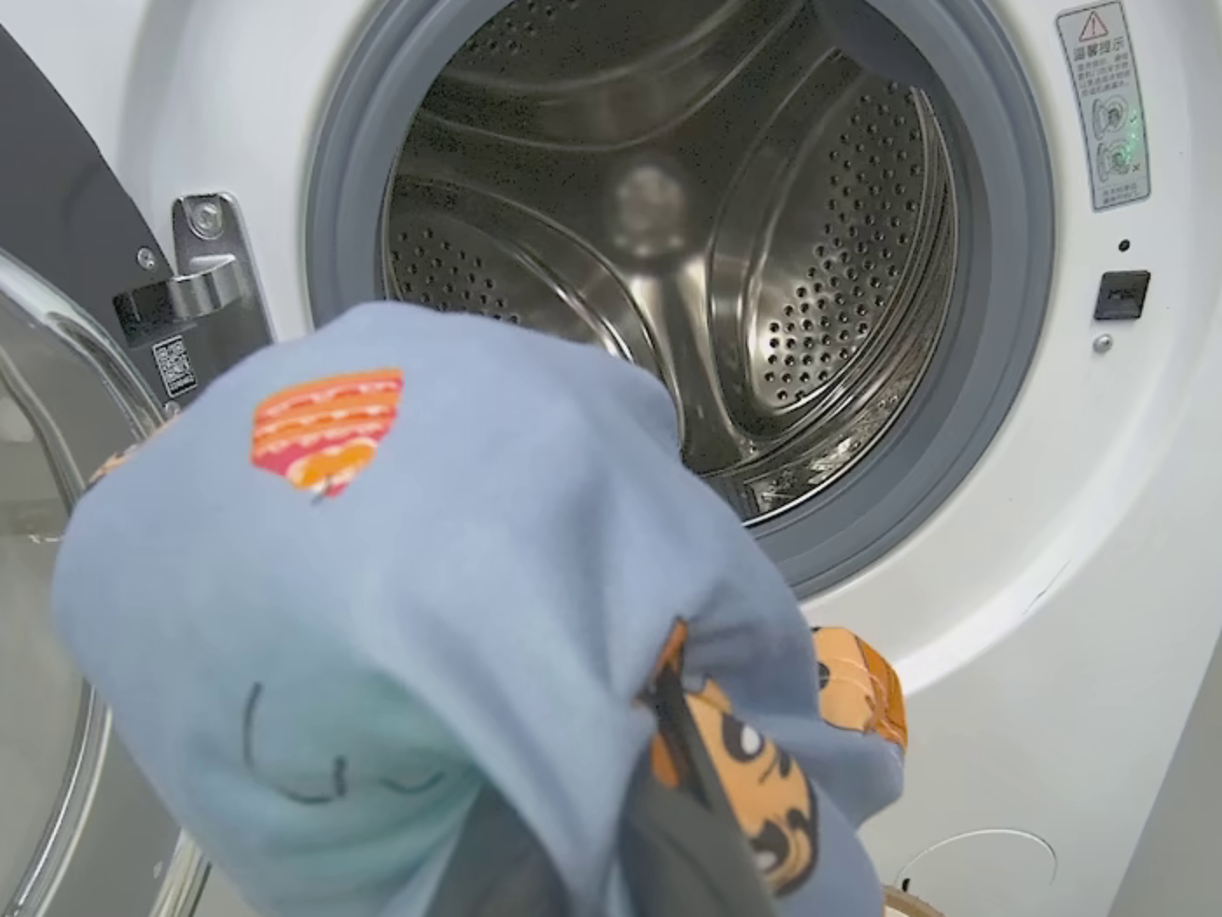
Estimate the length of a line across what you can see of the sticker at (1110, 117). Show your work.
True size ~ 7.9 cm
Opposite edges: (1088, 6), (1128, 202)
Size in pixels = sqrt((1128 - 1088)**2 + (202 - 6)**2) = 200 px
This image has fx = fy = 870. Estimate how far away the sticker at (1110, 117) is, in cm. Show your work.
Distance = focal length * true size / size in pixels = 870 * 7.9 / 200 = 34.4 cm
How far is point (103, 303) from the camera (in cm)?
28.6
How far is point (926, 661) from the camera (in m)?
0.470
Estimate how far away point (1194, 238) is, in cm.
36.2
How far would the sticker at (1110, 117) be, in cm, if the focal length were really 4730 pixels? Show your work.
Distance = focal length * true size / size in pixels = 4730 * 7.9 / 200 = 186.8 cm
